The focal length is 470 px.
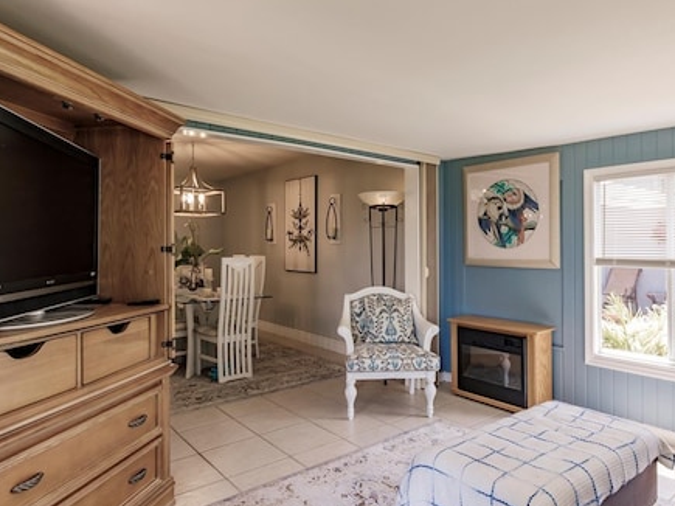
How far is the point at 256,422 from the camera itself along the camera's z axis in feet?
12.1

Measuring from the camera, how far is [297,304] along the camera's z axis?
6.70m

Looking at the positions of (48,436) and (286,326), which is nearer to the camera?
(48,436)

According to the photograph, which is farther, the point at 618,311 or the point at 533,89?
the point at 618,311

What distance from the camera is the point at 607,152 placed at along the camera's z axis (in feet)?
11.8

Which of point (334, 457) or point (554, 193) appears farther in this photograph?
point (554, 193)

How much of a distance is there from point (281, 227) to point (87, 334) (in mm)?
5083

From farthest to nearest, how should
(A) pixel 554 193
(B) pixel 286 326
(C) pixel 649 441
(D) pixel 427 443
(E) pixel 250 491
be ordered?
(B) pixel 286 326
(A) pixel 554 193
(D) pixel 427 443
(E) pixel 250 491
(C) pixel 649 441

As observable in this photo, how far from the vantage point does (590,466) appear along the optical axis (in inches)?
75.0

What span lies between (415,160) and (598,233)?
177 cm

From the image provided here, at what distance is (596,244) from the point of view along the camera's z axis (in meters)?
3.71

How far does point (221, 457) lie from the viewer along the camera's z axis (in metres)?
3.10

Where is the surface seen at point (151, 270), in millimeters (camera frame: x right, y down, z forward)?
(-940, 91, 2451)

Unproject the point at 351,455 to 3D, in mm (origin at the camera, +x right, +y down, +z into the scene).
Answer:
(95, 1323, 3095)

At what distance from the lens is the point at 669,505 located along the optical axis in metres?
2.46

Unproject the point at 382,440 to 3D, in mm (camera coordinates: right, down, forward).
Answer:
(323, 1326, 3348)

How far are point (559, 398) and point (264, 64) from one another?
3510 millimetres

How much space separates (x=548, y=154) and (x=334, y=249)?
114 inches

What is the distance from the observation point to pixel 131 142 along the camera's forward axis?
2.51 m

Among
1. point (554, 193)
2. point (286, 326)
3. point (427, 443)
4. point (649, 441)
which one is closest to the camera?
point (649, 441)

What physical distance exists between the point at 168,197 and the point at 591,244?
10.4 feet

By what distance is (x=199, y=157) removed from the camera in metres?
6.18

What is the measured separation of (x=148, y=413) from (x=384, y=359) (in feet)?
6.33
